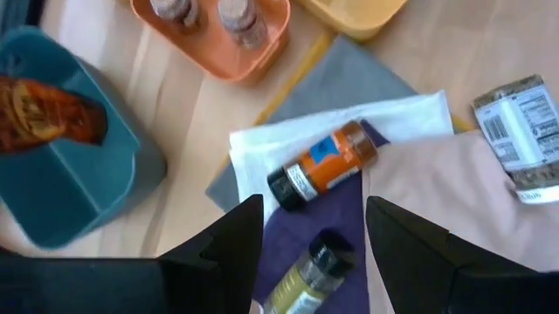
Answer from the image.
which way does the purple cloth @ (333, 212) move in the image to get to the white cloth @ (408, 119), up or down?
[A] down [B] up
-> [B]
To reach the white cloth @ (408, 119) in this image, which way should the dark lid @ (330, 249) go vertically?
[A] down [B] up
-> [B]
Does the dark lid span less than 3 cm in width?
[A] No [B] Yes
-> [A]
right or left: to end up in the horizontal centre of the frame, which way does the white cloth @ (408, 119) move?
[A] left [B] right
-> [A]
